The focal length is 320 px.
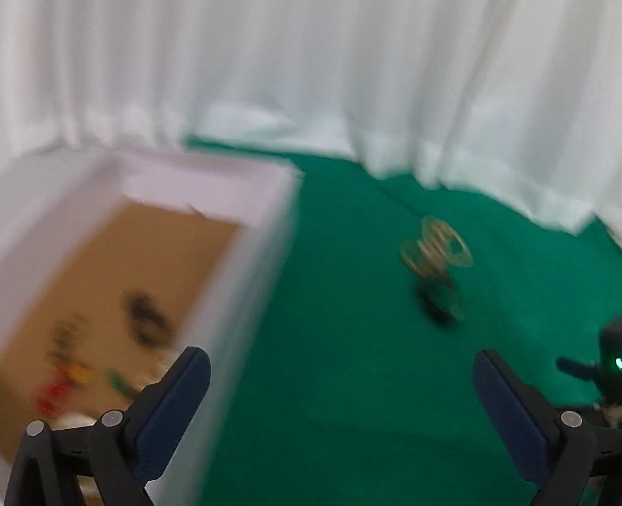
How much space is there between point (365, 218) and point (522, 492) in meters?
0.47

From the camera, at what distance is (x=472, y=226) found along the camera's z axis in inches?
22.28

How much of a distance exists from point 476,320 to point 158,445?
1.394 feet

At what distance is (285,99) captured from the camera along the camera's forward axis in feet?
2.05

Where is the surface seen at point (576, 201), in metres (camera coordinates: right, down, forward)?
(0.657, -0.134, 0.580)

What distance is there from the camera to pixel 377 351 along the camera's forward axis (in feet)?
1.12

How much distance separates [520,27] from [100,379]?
34.81 inches

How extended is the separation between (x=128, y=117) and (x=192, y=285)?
56.2 cm

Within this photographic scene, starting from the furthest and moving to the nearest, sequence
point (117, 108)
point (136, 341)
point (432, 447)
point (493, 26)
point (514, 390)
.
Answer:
point (117, 108)
point (493, 26)
point (136, 341)
point (432, 447)
point (514, 390)

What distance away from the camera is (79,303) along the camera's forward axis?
0.33 m

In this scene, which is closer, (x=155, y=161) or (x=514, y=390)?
(x=514, y=390)

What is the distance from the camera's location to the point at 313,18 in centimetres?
50.7

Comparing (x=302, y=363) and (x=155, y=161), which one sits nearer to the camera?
(x=302, y=363)

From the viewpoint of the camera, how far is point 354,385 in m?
0.31

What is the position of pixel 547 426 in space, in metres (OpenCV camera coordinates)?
(0.058, 0.044, 0.054)

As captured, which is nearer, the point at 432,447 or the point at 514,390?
the point at 514,390

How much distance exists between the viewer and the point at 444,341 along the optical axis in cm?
36.0

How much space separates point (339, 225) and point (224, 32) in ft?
1.53

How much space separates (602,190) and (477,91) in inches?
17.93

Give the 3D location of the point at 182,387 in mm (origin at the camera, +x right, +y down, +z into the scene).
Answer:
(-41, 41, 87)

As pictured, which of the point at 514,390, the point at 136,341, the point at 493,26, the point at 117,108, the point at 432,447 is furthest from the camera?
the point at 117,108

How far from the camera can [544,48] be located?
429 millimetres

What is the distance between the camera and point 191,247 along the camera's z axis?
426mm
